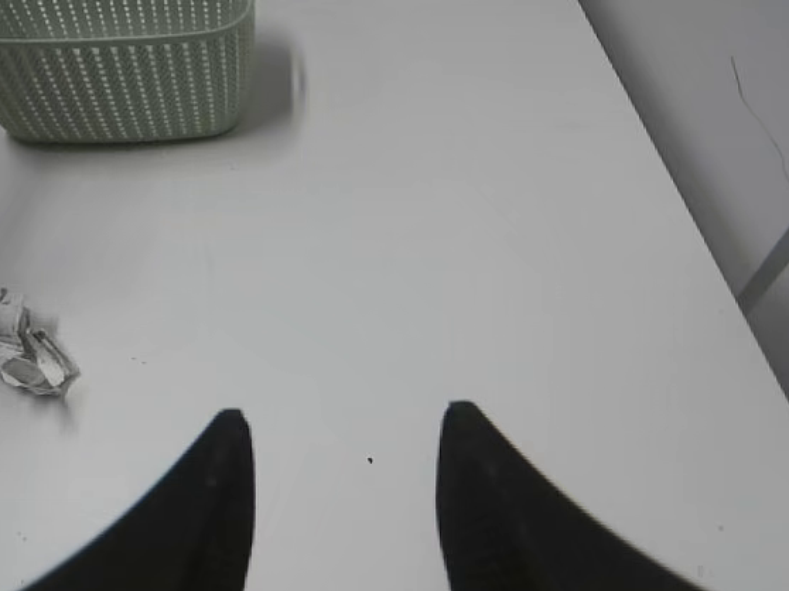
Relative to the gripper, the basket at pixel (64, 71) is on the left.
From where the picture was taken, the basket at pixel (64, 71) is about 44.5 cm away.
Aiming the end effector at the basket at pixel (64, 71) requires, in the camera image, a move up.
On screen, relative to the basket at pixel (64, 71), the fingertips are lower.
